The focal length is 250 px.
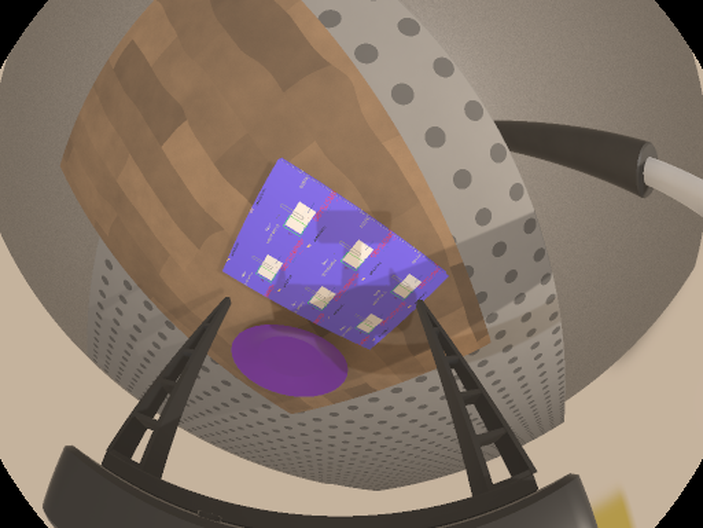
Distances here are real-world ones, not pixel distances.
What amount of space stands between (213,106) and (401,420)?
594 mm

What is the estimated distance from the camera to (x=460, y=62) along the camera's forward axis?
0.758 m

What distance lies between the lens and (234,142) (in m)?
0.195

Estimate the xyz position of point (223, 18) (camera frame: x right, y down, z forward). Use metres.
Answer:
(-0.119, -0.228, 0.129)

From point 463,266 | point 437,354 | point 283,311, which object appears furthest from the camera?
point 283,311

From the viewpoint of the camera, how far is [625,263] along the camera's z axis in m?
1.247

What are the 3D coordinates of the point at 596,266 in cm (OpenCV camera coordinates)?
(188.1, 1.6, 126.1)

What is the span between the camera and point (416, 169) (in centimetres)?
21.0

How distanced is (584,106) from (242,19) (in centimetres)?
165.9

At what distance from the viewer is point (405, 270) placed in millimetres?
252

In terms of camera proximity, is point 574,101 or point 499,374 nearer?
point 499,374

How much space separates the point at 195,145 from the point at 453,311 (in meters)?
0.347

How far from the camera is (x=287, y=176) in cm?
20.5

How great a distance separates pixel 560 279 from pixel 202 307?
1.956 meters

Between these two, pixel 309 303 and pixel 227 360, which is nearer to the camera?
pixel 309 303

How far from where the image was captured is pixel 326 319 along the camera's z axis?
28.6 cm

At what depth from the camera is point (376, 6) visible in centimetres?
13.2
